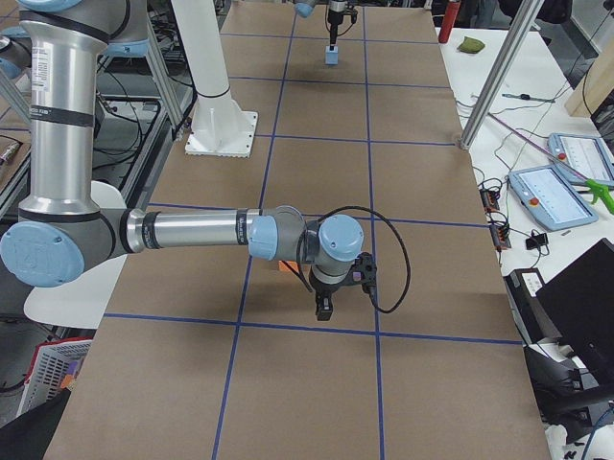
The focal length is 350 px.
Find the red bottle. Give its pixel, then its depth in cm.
(450, 14), 196.7 cm
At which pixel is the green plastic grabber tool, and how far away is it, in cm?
(598, 189), 133.2 cm
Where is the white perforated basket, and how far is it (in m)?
(52, 359), 1.642 m
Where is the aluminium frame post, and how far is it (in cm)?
(506, 68), 113.5 cm
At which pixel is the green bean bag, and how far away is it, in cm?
(470, 45), 203.5 cm
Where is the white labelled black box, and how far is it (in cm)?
(523, 287), 113.2 cm
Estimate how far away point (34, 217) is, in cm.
55.5
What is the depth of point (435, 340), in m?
0.990
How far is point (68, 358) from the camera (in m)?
1.697
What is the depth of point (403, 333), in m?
1.006
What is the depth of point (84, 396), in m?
0.911
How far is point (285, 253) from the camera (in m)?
0.605
